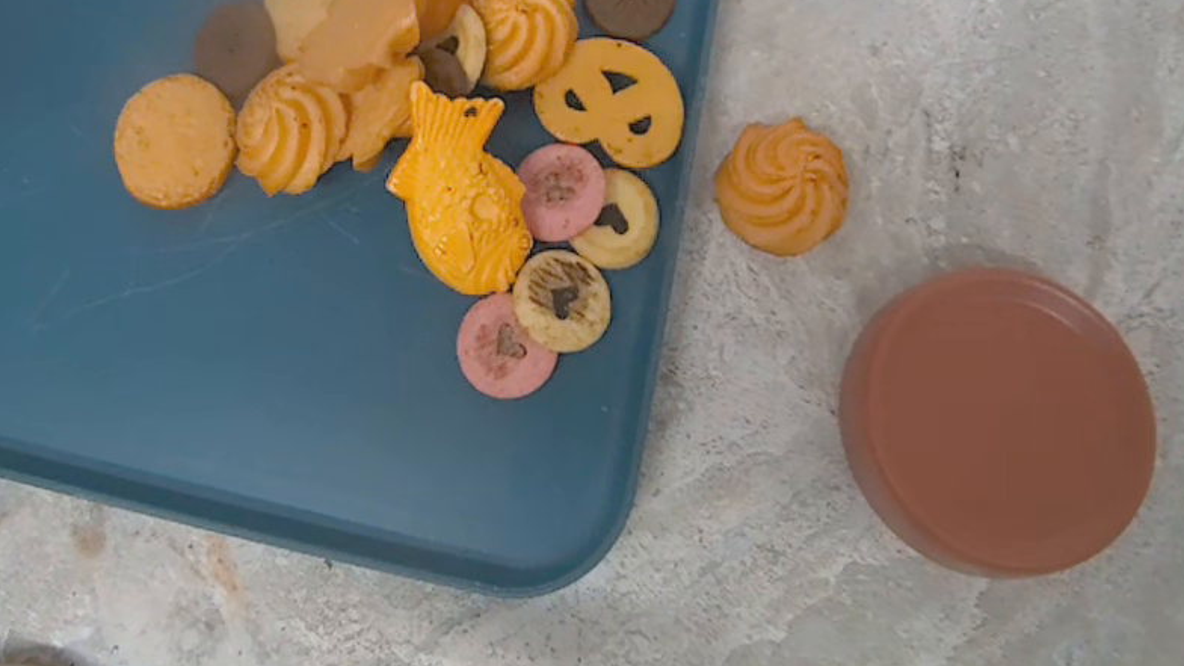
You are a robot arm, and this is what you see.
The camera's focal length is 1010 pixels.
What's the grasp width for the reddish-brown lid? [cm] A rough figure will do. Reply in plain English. 9 centimetres, roughly.
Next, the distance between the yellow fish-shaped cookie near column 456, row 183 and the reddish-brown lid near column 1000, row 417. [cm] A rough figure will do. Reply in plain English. It's about 17 centimetres.
